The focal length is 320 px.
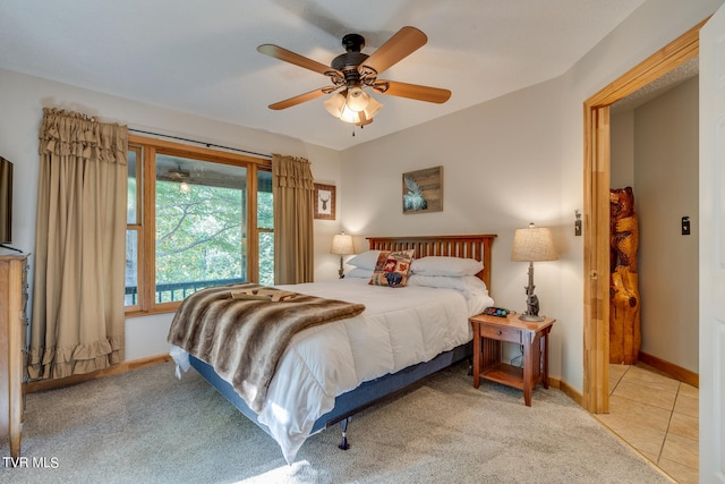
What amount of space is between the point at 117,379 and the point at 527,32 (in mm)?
4329

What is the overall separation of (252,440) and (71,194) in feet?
8.52

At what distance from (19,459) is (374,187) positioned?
156 inches

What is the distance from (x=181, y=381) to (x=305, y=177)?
108 inches

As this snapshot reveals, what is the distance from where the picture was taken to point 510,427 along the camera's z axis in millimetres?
2115

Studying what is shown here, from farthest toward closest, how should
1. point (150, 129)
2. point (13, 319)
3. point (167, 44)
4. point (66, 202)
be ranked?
point (150, 129) → point (66, 202) → point (167, 44) → point (13, 319)

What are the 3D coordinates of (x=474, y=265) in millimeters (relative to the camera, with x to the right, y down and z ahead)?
(1072, 228, 3076)

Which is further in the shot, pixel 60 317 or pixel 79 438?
pixel 60 317

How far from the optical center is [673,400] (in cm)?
249

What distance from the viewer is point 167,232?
137 inches

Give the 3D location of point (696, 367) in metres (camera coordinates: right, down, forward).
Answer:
(2.85, 1.07, 2.73)

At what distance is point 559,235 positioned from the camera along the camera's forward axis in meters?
2.71

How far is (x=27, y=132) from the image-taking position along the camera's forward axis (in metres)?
2.70

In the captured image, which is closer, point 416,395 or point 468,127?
point 416,395

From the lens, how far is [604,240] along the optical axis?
92.2 inches

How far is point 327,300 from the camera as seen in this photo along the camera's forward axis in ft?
7.41

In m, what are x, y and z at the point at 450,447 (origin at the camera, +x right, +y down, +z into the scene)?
(0.53, 1.23, 1.92)

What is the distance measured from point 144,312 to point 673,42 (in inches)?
177

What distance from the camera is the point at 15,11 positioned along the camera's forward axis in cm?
195

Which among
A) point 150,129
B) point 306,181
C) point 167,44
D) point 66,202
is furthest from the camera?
point 306,181

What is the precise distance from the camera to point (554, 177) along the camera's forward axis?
2.77 meters

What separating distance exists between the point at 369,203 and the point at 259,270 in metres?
1.75

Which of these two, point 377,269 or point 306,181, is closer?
point 377,269
